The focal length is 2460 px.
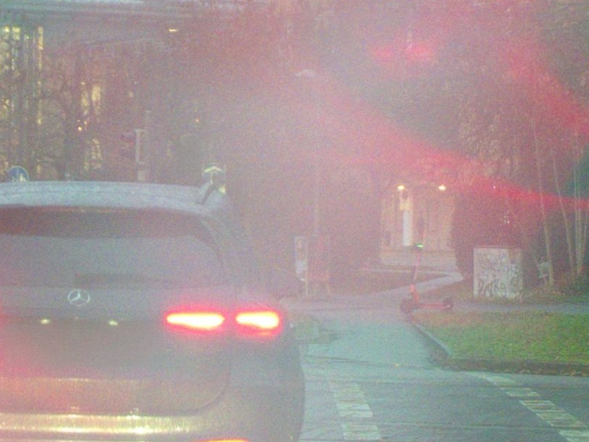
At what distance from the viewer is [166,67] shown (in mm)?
9605

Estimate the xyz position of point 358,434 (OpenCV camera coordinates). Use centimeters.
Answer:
(25, 82, 956)

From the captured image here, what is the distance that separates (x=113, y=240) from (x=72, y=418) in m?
0.71

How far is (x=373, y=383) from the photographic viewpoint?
9.57 m

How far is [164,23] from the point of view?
9581mm

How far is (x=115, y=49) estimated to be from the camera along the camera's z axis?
9.57 m

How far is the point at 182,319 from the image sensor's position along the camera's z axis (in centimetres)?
960

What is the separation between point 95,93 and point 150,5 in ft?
1.32

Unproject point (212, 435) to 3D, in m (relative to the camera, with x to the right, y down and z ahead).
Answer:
(-0.32, 0.83, 9.56)

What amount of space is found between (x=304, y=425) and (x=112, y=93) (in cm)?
149

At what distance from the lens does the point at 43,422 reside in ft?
31.4

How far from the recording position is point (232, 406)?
31.4ft

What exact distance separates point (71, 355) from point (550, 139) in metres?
46.0

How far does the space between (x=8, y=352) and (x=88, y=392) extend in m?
0.35

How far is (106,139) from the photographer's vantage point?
9588mm

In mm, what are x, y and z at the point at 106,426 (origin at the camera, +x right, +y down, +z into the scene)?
(-731, 795, 9554)

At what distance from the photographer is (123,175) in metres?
9.58

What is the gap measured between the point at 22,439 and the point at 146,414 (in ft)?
1.61
